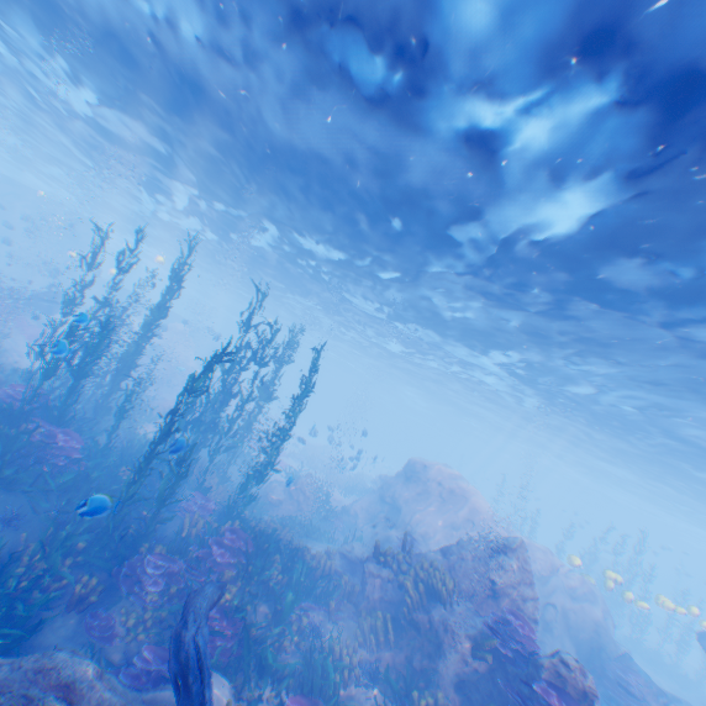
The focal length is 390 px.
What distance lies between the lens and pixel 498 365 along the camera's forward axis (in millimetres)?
25453

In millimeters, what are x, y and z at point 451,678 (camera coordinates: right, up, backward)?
(2188, -7248, -9005)

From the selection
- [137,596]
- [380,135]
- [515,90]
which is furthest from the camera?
[380,135]

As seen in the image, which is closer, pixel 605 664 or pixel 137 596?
pixel 137 596

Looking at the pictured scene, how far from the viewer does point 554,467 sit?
200 feet

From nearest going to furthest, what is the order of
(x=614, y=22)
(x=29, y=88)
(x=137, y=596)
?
(x=614, y=22) < (x=137, y=596) < (x=29, y=88)

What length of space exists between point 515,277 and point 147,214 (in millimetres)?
30986

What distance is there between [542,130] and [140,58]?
12.6 meters

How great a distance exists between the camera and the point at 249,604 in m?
9.59

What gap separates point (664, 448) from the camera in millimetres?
24998

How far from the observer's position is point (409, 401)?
74.9 metres

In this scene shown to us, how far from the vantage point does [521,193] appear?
10.1 metres

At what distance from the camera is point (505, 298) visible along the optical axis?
1606 cm

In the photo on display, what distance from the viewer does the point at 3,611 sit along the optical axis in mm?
7246

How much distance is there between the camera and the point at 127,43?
1201 cm

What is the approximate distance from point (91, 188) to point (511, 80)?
3779cm

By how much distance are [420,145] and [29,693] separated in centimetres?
1190

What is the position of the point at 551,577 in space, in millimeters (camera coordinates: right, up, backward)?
(8261, -9322, -16810)

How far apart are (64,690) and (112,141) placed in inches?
931

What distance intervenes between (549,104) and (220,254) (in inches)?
1214

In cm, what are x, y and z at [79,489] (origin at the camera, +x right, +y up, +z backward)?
(-770, -382, -1108)

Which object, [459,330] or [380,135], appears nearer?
[380,135]

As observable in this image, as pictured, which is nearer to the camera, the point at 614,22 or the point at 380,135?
the point at 614,22
